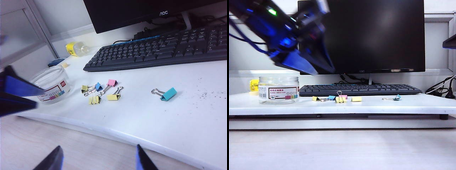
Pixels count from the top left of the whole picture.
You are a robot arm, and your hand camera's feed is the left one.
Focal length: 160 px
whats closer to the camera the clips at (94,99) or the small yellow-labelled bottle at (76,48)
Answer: clips
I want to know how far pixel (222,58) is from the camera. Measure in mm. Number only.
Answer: 316
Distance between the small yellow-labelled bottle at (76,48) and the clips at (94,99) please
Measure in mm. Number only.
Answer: 421
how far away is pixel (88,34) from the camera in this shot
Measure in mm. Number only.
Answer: 775
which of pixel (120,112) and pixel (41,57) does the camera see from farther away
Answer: pixel (41,57)
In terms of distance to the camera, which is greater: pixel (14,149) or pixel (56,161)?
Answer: pixel (14,149)
